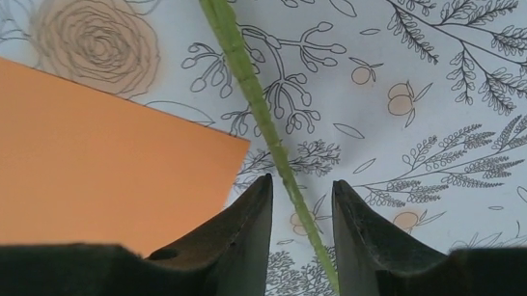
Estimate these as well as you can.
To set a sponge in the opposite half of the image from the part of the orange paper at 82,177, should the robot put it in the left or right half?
Right.
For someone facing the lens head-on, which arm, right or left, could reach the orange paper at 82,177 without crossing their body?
Right.
